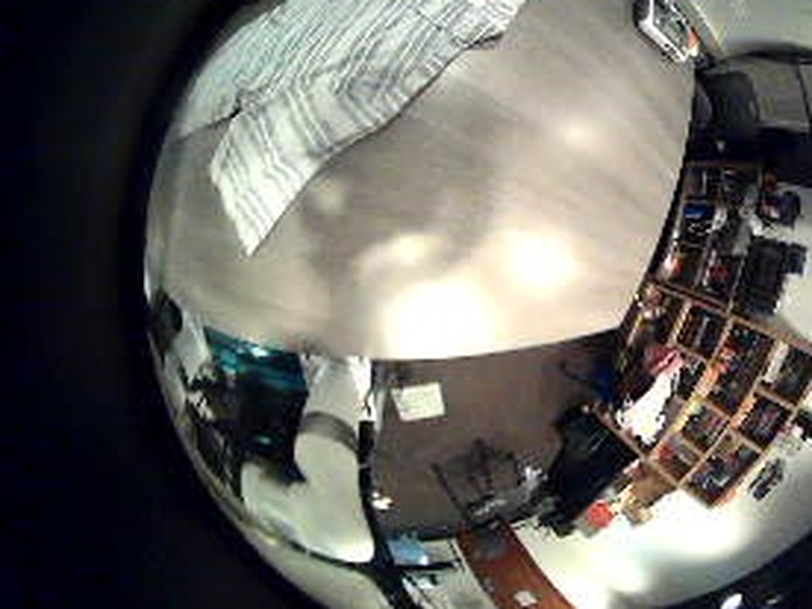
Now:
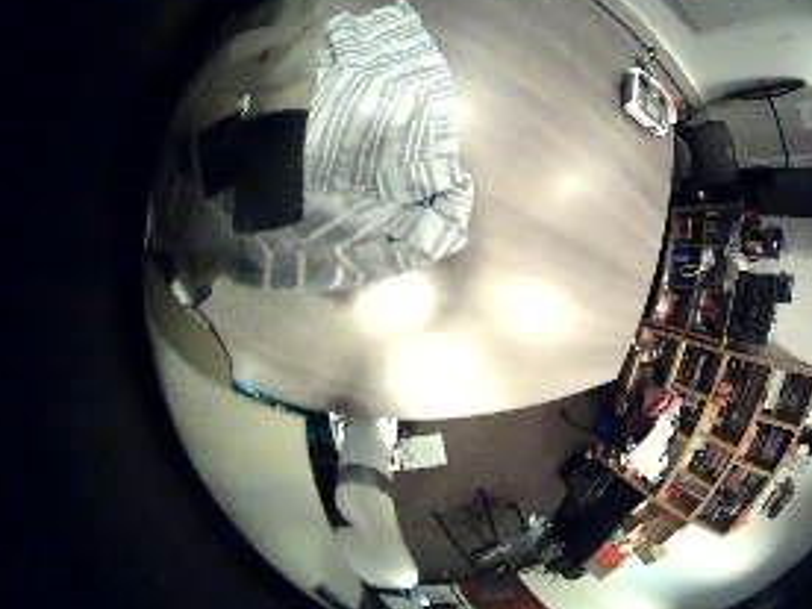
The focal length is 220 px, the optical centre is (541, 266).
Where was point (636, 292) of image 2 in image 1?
[647, 228]
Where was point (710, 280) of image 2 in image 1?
[721, 241]
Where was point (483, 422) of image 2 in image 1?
[484, 372]
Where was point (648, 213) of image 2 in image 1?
[667, 142]
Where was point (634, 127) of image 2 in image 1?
[653, 50]
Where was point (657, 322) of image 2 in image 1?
[663, 279]
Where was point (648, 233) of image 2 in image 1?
[665, 163]
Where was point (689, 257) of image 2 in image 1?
[702, 214]
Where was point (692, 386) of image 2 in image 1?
[694, 348]
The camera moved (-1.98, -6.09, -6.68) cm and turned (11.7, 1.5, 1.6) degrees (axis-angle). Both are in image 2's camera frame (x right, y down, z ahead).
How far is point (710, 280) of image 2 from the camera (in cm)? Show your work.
Same point in image 1: (721, 241)
Lens distortion: too large to triangulate
Depth ≈ 174.4 cm
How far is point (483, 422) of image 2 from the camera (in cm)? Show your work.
Same point in image 1: (484, 372)
Lens distortion: too large to triangulate
Depth ≈ 118.6 cm
